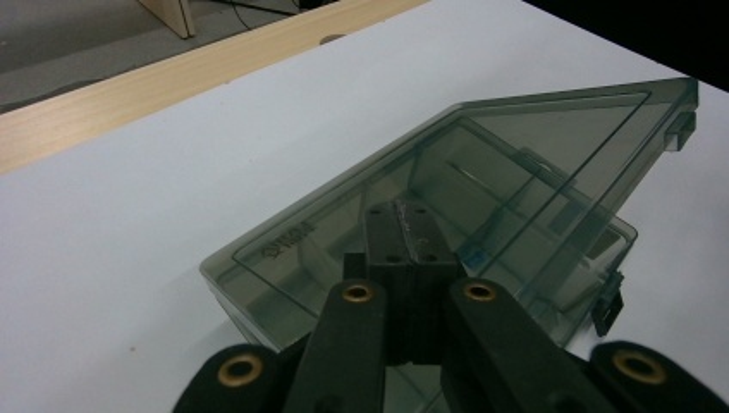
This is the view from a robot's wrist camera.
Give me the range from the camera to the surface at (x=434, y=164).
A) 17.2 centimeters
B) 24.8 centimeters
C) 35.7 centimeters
B) 24.8 centimeters
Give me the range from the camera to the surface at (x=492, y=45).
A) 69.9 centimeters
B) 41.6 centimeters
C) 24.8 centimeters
B) 41.6 centimeters
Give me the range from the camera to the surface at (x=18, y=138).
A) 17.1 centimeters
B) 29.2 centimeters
B) 29.2 centimeters
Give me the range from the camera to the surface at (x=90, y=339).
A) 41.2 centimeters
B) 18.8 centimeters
B) 18.8 centimeters
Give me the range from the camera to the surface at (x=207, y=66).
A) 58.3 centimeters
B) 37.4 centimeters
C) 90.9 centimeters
B) 37.4 centimeters
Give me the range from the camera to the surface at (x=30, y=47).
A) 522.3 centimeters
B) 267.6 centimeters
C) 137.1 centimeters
C) 137.1 centimeters
